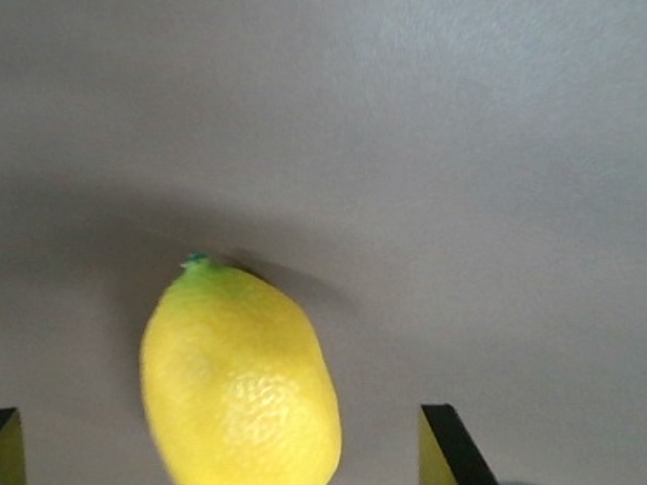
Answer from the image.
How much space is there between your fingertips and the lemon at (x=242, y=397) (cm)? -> 4.0 cm from the fingertips.
